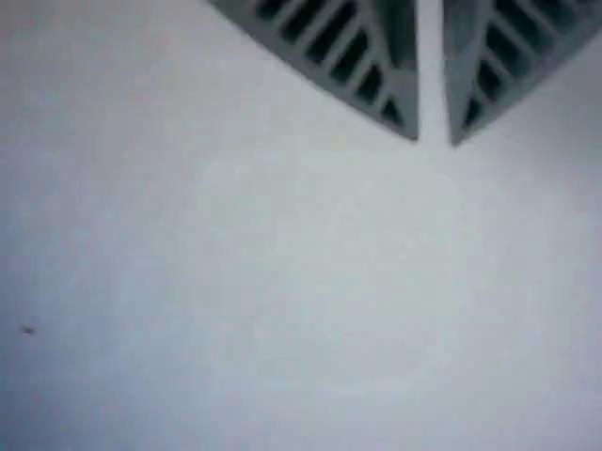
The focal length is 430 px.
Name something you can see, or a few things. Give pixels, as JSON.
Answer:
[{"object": "white paper", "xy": [281, 281]}]

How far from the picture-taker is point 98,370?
6.04 inches
